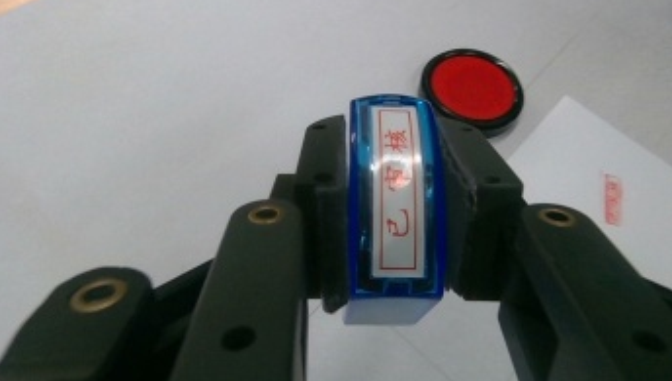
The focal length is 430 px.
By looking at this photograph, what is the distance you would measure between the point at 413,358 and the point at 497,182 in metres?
0.145

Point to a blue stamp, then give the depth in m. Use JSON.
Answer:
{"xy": [395, 210], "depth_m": 0.089}

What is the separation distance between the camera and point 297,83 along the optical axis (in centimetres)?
28.4

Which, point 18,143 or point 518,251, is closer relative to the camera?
point 518,251

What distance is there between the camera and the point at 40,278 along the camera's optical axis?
215 mm

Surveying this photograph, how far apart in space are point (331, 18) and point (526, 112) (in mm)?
156

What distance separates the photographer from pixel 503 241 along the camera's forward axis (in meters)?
0.084

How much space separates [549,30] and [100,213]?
1.100 feet

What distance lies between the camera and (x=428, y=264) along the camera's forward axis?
0.298 ft

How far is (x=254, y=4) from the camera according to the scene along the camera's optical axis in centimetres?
32.0

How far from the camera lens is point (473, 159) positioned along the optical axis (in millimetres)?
91

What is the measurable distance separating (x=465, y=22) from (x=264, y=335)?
32.3 cm

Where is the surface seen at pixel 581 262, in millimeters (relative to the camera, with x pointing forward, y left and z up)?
(65, -39, -12)

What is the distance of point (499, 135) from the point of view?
0.885 feet

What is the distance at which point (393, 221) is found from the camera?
0.089 metres

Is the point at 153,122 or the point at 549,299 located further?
the point at 153,122

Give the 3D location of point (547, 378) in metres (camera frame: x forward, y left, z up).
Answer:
(0.069, -0.036, -0.032)

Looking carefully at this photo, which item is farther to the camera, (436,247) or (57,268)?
(57,268)
